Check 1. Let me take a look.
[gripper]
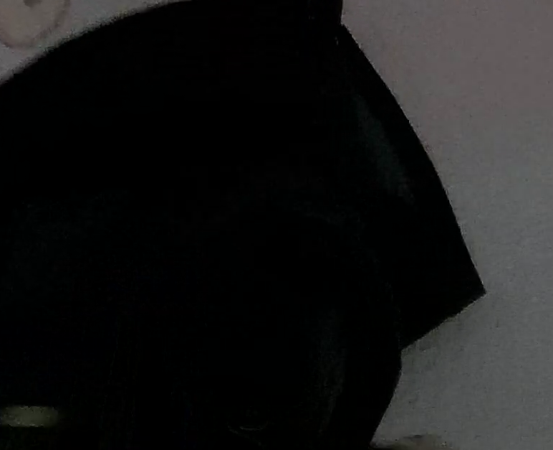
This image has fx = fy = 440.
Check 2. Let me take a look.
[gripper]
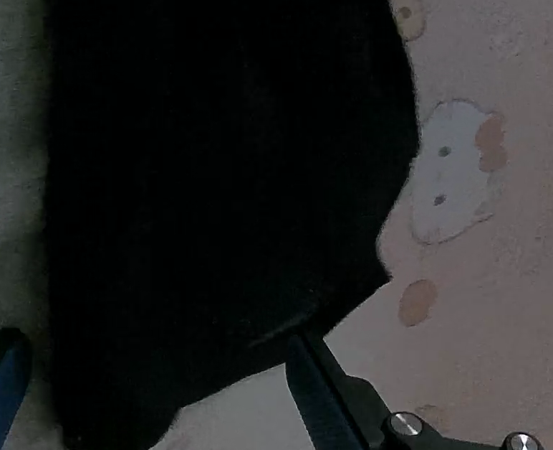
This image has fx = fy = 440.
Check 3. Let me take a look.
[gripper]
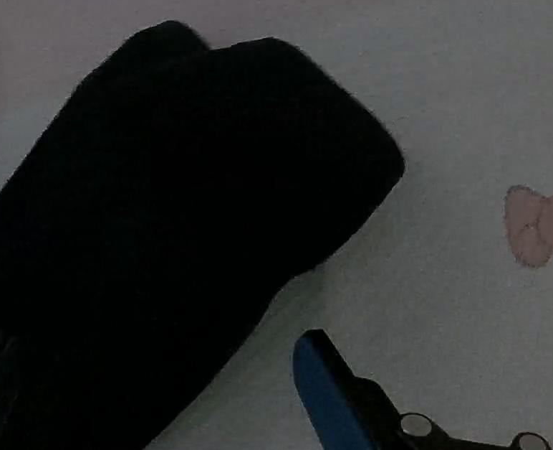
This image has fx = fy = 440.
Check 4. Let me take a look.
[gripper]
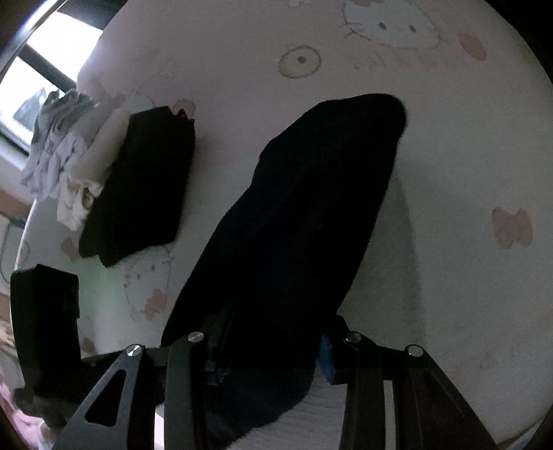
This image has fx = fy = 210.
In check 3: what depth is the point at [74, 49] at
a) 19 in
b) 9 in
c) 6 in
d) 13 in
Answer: b)
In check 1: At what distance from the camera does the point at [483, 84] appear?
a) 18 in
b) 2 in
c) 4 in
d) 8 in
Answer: d)
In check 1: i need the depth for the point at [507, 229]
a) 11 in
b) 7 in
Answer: b)
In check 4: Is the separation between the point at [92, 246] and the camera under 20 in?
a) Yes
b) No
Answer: a)
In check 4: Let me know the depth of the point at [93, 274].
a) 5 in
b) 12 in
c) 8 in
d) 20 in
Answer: b)
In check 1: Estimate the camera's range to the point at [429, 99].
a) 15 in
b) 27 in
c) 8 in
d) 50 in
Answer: c)
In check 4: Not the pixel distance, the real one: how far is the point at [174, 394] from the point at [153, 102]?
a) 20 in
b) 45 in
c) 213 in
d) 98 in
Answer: a)
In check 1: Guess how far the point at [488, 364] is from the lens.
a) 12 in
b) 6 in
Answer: b)
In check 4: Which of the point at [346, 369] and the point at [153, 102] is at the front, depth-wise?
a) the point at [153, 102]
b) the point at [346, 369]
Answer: b)
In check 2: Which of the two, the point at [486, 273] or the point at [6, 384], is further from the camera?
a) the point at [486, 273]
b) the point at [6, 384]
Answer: a)
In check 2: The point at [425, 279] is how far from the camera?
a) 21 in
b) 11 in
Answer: a)
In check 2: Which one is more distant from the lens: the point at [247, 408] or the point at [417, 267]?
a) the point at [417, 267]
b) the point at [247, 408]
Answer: a)
